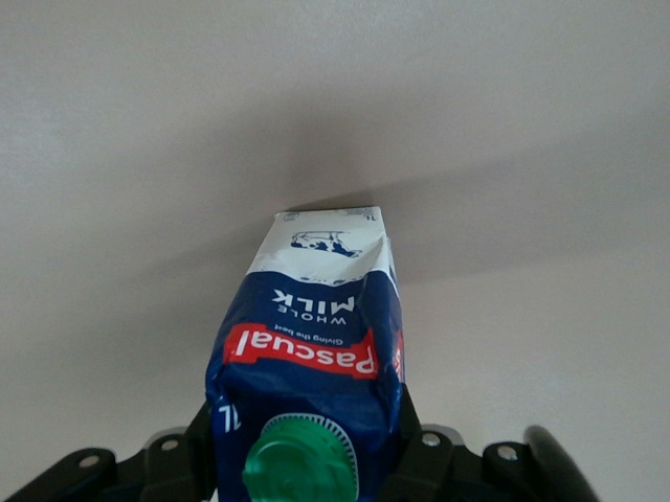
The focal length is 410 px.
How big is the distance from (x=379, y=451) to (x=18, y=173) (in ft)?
1.04

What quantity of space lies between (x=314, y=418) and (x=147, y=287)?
0.862ft

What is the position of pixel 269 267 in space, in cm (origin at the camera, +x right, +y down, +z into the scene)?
(-2.8, 0.6, 16.8)

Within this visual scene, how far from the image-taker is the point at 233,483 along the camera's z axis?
118mm

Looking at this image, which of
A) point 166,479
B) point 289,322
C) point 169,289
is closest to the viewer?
point 166,479

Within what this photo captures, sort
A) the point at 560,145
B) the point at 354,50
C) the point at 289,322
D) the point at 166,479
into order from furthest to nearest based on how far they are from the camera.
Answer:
the point at 560,145
the point at 354,50
the point at 289,322
the point at 166,479

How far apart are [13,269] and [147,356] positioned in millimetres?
125

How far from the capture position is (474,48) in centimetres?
24.0

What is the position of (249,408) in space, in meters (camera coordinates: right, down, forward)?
(-0.024, 0.043, 0.110)

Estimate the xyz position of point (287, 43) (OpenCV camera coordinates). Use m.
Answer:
(-0.030, -0.126, 0.242)

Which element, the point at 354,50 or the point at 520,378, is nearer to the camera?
the point at 354,50

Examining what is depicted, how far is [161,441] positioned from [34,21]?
266 mm

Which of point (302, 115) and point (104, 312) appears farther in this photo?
point (104, 312)

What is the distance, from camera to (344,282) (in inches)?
6.28

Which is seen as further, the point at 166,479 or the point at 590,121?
the point at 590,121

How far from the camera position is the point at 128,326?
343mm

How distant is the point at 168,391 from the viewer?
37.7cm

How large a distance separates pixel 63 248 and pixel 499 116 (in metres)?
0.33

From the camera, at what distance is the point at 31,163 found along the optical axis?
0.28 m

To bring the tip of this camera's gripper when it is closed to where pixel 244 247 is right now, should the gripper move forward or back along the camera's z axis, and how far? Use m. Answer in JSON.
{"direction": "forward", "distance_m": 0.141}

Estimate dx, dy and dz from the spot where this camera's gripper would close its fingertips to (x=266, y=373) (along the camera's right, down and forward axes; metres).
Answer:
(-0.009, -0.026, -0.053)

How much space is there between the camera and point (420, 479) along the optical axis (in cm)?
9.0

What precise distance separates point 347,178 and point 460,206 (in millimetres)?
82

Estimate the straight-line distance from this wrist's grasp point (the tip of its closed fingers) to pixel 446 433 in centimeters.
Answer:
27.2

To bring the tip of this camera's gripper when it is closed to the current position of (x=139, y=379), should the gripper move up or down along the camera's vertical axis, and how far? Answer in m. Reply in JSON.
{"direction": "down", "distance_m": 0.057}

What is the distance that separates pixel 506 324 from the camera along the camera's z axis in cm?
33.0

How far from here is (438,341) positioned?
34.0 cm
